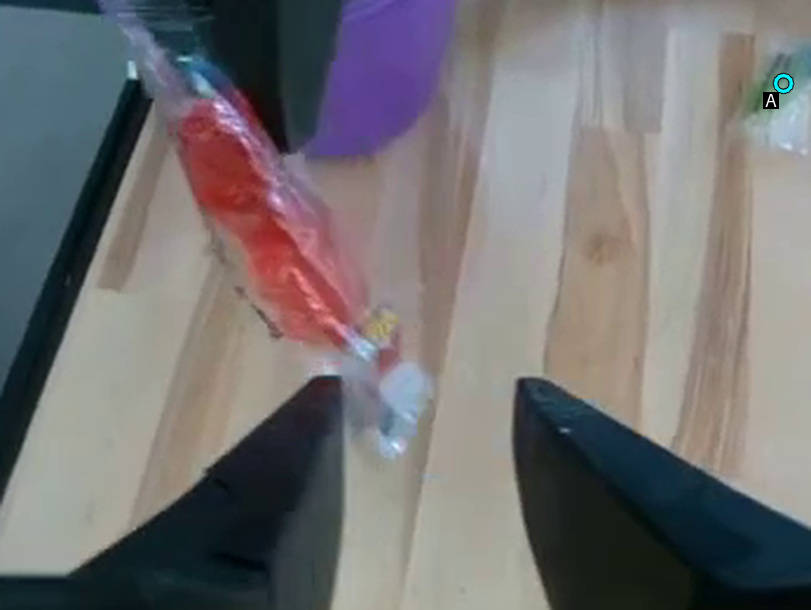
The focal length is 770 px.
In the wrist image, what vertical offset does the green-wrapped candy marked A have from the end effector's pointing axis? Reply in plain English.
Move 21 mm up.
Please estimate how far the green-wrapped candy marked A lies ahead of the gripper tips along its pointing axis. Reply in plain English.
287 mm in the pointing direction.
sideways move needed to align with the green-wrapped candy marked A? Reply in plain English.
It's 189 mm right.
